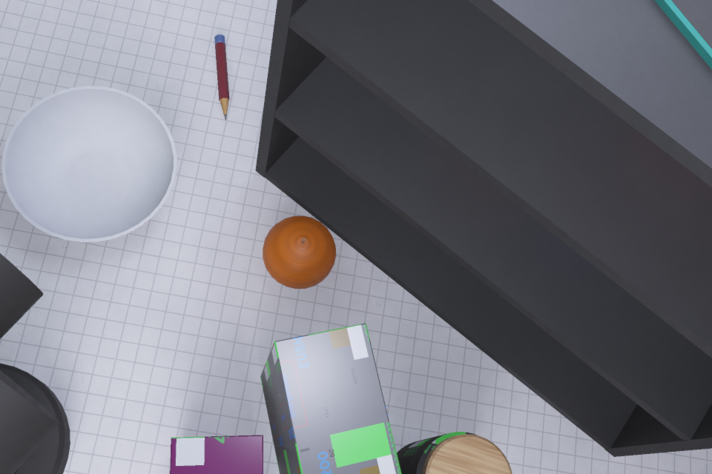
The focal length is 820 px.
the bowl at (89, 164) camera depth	0.786 metres
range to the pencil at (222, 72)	0.830 metres
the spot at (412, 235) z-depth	0.810 metres
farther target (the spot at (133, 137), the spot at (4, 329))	the spot at (133, 137)
